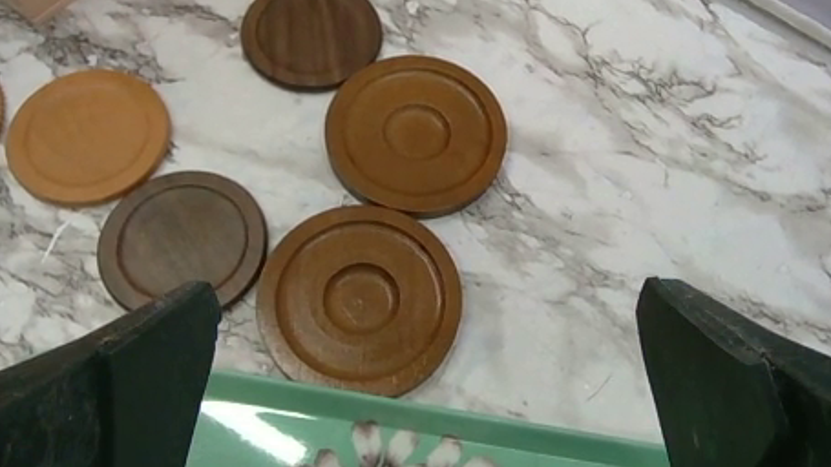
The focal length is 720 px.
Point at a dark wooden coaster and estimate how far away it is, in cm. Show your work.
Pixel: (360, 283)
Opposite edges: (261, 282), (461, 315)
Apparent size = √((461 − 261)² + (315 − 282)²) = 203 px
Actual size ≈ 10.9 cm
Distance = focal length × actual size ÷ apparent size = 720 × 10.9 ÷ 203 = 38.7 cm
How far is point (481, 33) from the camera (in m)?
0.484
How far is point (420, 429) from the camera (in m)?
0.364
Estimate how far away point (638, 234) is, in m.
0.431
